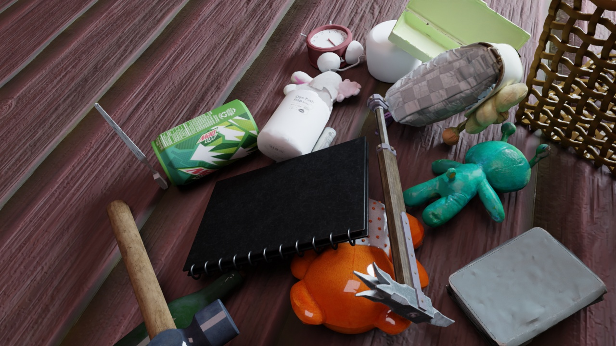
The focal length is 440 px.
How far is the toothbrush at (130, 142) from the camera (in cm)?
59.5
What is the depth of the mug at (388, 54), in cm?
73.8
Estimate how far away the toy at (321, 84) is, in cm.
73.1
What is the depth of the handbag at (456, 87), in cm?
61.1
